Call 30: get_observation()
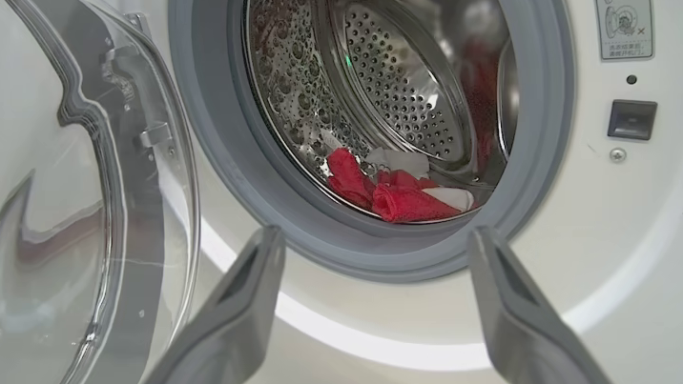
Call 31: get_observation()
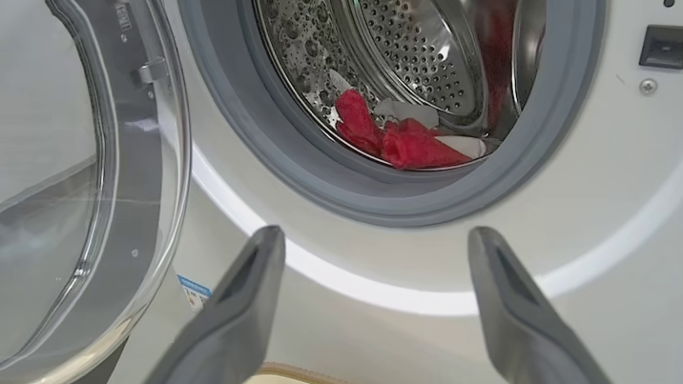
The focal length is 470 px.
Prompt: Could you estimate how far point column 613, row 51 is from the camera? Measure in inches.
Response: 9.2 in.

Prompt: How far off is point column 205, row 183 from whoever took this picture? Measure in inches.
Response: 17.8 in.

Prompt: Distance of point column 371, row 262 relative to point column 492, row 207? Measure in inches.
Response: 5.0 in.

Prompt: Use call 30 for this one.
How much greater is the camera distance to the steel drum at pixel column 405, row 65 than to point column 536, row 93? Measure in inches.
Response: 16.1 in.

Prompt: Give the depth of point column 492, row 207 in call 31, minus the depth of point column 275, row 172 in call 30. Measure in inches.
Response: -5.0 in.

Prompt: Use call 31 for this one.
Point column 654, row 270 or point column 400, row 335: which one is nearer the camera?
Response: Point column 654, row 270.

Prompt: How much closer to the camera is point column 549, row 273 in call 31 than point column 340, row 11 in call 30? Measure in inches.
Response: 13.5 in.

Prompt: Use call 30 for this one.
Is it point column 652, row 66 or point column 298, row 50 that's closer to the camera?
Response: Point column 652, row 66.

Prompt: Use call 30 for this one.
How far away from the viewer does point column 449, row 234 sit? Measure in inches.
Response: 13.1 in.

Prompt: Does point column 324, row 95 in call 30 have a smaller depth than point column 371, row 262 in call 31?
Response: No.

